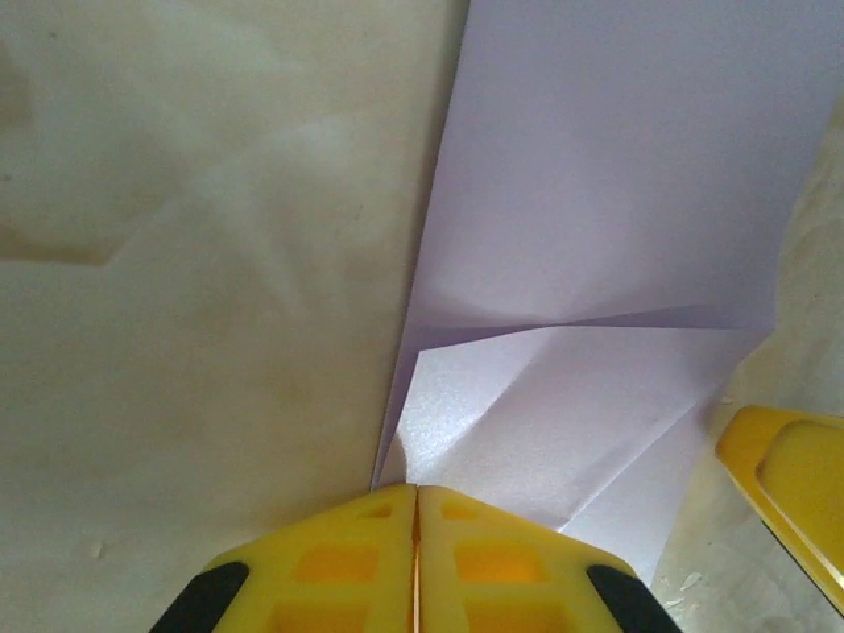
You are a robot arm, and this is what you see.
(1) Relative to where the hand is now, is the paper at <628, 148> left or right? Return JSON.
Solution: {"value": "right"}
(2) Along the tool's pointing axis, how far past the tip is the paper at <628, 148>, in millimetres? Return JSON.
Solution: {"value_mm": 24}
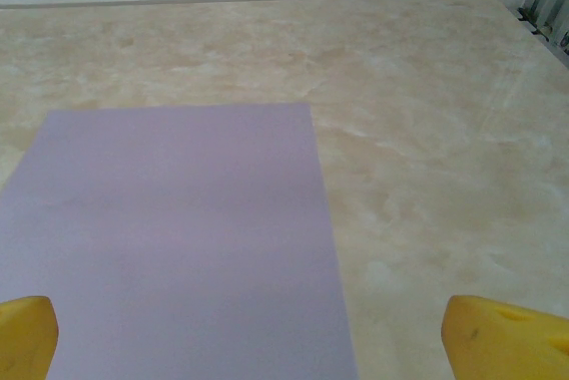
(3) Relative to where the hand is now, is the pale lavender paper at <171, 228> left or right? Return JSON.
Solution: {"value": "left"}
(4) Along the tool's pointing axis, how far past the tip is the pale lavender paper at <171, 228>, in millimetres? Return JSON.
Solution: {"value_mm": 114}
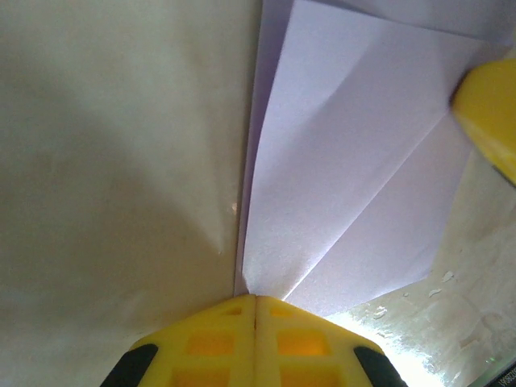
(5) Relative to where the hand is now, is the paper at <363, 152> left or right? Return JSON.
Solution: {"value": "right"}
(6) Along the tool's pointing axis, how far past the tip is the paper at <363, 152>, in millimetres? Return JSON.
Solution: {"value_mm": 19}
